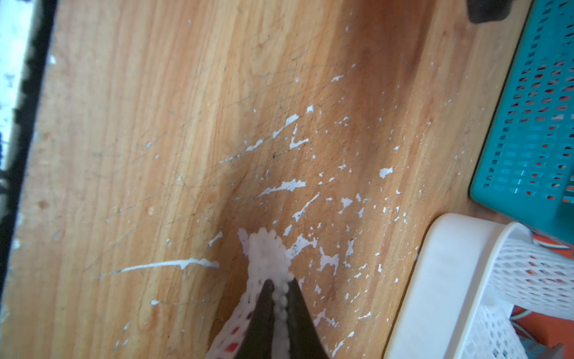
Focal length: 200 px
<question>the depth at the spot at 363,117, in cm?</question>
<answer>roughly 16.7 cm</answer>
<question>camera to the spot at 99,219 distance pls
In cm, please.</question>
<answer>roughly 9.5 cm</answer>
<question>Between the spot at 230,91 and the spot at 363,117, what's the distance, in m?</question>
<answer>roughly 0.111 m</answer>
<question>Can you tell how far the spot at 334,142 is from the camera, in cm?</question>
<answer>roughly 15.6 cm</answer>
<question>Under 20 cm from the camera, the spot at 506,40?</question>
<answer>no</answer>
